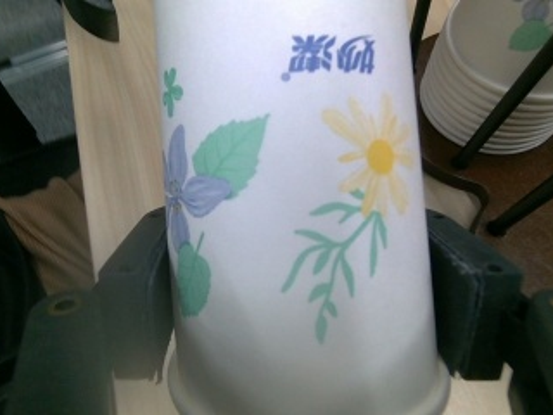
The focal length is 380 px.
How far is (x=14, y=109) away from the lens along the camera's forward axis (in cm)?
43.9

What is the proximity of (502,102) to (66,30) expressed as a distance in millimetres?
296

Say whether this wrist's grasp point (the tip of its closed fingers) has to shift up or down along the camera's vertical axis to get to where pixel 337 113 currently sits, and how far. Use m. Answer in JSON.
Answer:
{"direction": "up", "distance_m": 0.022}

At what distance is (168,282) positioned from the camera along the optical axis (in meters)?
0.067

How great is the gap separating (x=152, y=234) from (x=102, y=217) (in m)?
0.162

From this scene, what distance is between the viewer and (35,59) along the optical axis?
1.242 m

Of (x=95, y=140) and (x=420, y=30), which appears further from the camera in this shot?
(x=95, y=140)

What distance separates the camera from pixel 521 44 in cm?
14.2

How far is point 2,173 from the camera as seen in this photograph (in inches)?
16.68

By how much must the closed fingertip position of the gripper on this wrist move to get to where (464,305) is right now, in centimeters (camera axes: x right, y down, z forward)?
(2.7, 0.8, -5.0)

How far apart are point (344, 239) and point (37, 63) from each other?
152.5cm

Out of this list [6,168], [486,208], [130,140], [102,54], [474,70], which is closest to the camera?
[474,70]

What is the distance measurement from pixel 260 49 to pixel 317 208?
0.077 feet

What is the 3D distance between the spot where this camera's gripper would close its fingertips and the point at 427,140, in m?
0.127

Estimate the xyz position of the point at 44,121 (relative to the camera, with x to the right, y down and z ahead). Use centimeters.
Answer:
(-72.7, -26.8, 113.3)

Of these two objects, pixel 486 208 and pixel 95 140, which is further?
pixel 95 140

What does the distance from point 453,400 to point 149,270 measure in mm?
162

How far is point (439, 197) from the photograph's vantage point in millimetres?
202

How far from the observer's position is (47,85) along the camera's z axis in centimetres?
119.3

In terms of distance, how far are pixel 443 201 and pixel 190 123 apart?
17.6 centimetres

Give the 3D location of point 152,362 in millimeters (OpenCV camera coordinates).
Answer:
(-21, 26, 61)

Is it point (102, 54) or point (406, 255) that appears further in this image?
point (102, 54)

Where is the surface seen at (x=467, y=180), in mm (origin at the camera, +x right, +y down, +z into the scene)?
(97, -14, 194)

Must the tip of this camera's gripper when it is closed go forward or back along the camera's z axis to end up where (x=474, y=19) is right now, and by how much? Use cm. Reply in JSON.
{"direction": "forward", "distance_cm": 4.1}

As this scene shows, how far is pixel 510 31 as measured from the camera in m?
0.142

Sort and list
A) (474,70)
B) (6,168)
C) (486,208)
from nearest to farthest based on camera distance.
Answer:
(474,70), (486,208), (6,168)

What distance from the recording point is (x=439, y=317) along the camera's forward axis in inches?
2.72
